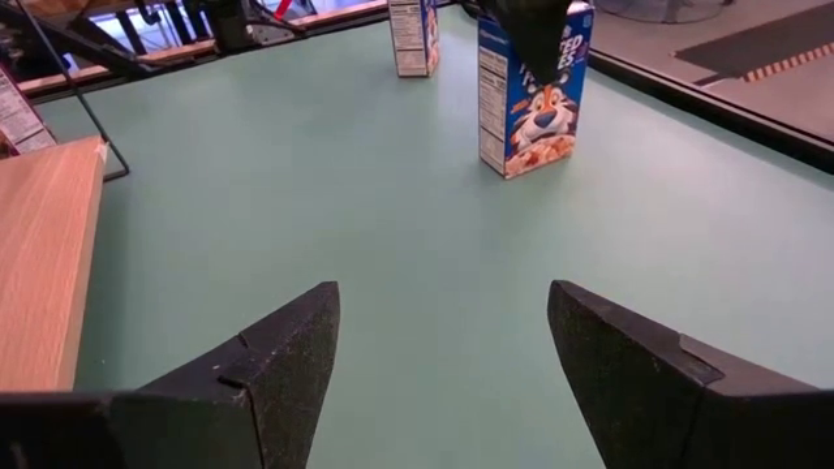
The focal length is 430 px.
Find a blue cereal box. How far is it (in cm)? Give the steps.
Location: (528, 110)
Opposite edges: (478, 89), (581, 89)
Size in the image = 581 - 478 = 103 px
Actual size ≈ 8.4 cm
Distance = focal length · actual size / size in the image = 430 · 8.4 / 103 = 35.1 cm
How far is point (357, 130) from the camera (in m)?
0.46
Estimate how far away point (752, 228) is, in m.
0.30
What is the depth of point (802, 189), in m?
0.32
